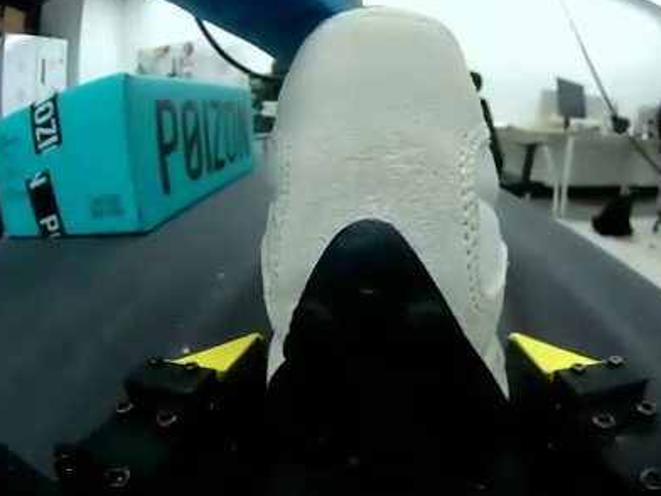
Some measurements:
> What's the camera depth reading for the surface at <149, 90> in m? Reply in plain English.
The distance between the lens and the surface at <149, 90> is 0.310m.
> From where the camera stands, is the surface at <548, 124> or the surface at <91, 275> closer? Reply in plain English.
Of the surface at <91, 275> and the surface at <548, 124>, the one nearer the lens is the surface at <91, 275>.
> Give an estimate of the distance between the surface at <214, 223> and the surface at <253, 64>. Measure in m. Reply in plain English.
Measured in 3D, the distance from the surface at <214, 223> to the surface at <253, 64> is 2.897m.
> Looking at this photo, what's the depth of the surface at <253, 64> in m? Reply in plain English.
The surface at <253, 64> is at a depth of 2.741m.
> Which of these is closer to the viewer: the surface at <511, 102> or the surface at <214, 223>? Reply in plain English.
Of the surface at <511, 102> and the surface at <214, 223>, the lower depth value goes to the surface at <214, 223>.
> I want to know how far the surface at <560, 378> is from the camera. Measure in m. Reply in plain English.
From the viewpoint of this photo, the surface at <560, 378> is 0.066m away.
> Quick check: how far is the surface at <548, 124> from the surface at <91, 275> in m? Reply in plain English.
The direct distance between the surface at <548, 124> and the surface at <91, 275> works out to 3.559m.
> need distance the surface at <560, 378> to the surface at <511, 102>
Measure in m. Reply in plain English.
A string stretched from the surface at <560, 378> to the surface at <511, 102> would measure 3.489m.
